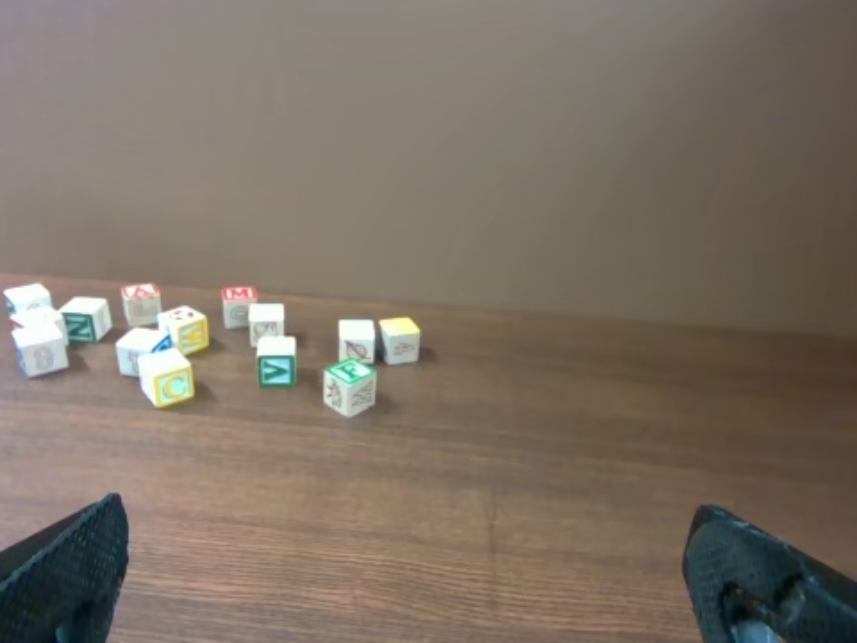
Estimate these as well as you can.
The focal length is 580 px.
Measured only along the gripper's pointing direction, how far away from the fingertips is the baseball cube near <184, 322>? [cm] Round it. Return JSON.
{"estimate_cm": 38}
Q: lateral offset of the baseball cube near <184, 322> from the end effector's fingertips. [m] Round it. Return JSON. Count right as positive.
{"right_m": -0.19}
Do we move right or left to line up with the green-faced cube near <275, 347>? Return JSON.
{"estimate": "left"}
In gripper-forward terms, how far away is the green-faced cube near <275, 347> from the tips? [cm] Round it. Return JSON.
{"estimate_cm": 35}
